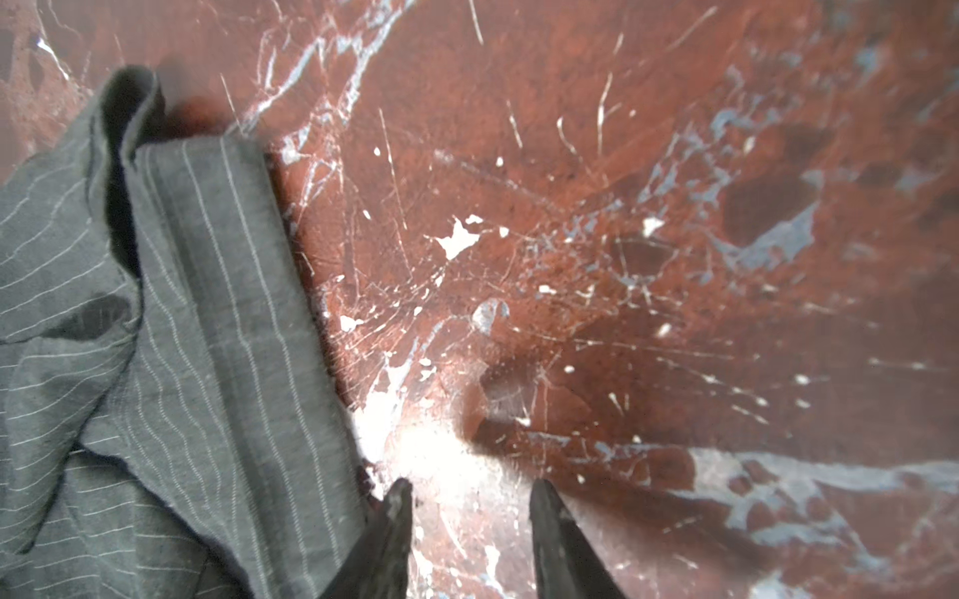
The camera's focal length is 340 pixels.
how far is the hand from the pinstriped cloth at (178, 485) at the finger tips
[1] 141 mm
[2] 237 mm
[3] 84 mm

1

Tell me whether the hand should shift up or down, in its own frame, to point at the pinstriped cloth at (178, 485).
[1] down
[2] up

1

